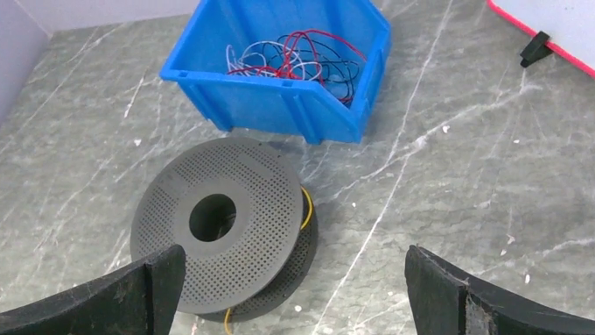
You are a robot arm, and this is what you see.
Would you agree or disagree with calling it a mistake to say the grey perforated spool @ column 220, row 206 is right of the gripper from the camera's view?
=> Agree.
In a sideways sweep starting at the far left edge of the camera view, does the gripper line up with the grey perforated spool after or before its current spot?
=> Before.
